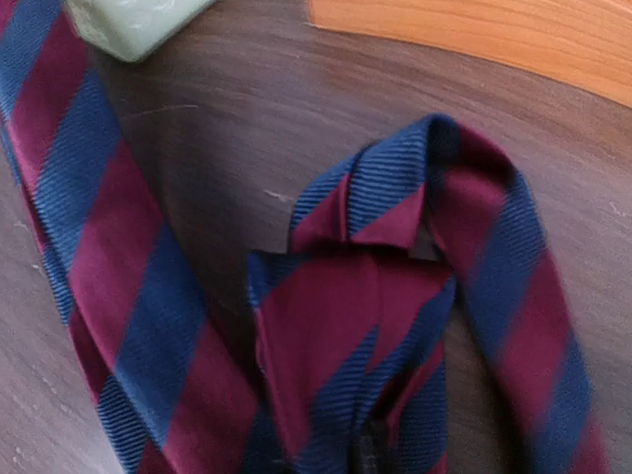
Of the point at (489, 368) and the point at (335, 64), the more distant from the viewpoint is the point at (335, 64).
Relative to the camera, the point at (195, 14) is deeper than the point at (223, 406) by 8.1 centimeters.
The camera sees the point at (629, 357) at a depth of 9.6 centimeters.
From the viewpoint of this photo, the point at (603, 90) is 12.7 centimeters away.
